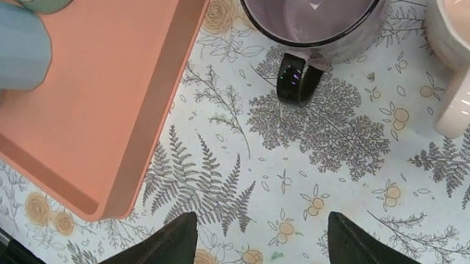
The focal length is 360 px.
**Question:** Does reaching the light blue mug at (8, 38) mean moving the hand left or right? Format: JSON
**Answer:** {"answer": "left"}

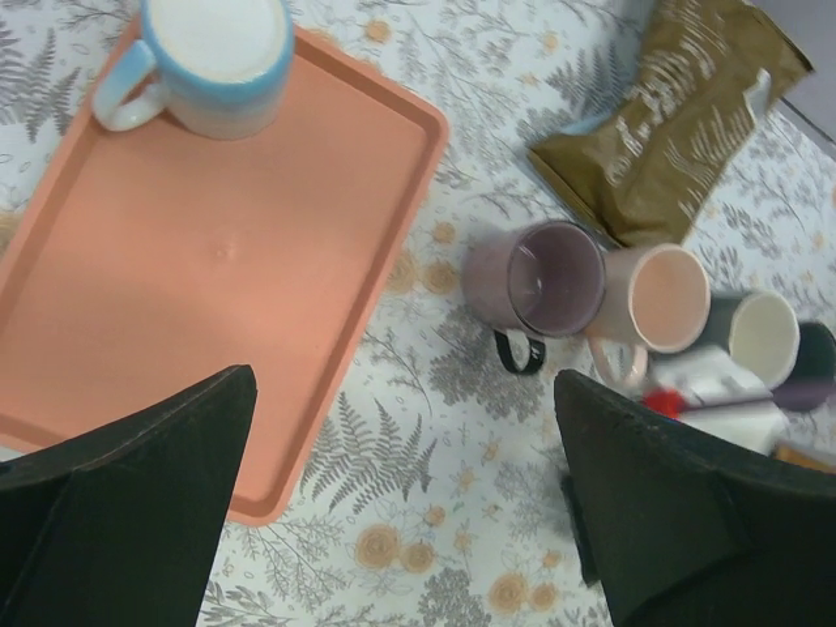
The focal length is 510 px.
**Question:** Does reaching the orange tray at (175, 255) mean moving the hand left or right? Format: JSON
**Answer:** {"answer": "left"}

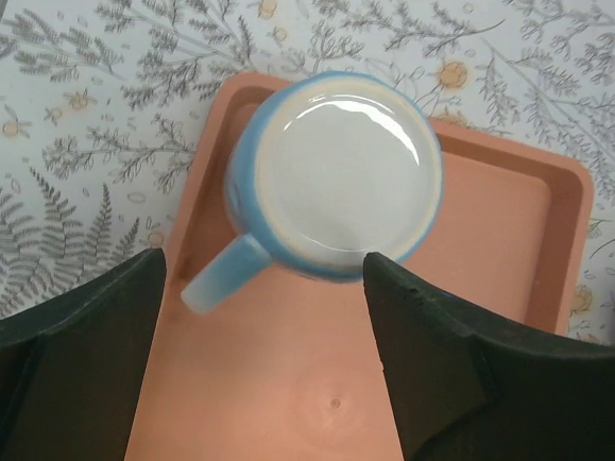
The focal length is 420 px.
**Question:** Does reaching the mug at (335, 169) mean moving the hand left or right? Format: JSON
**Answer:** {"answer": "right"}

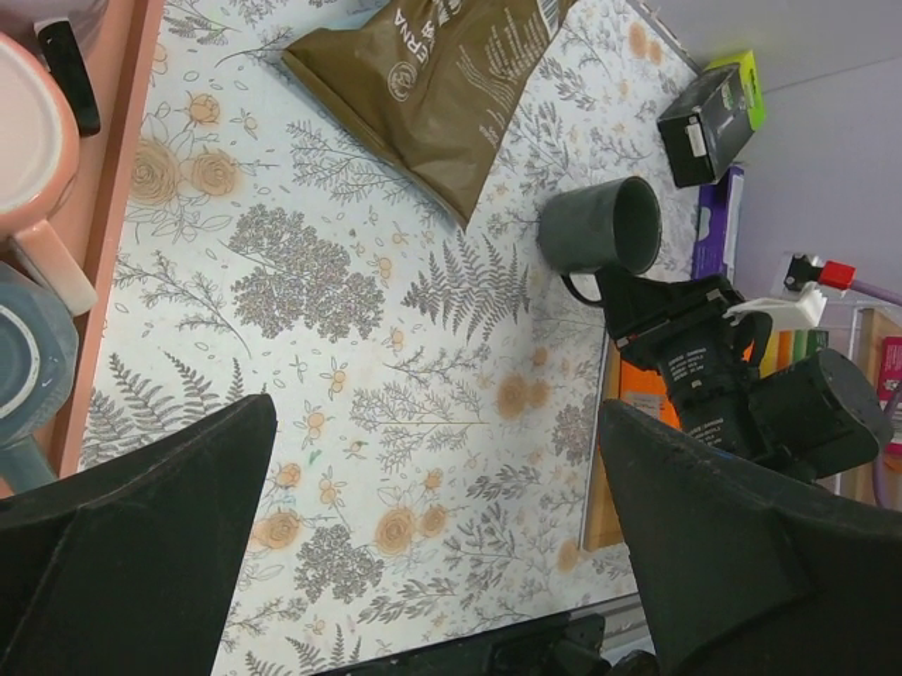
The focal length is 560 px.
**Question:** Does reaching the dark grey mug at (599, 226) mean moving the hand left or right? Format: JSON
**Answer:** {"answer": "right"}

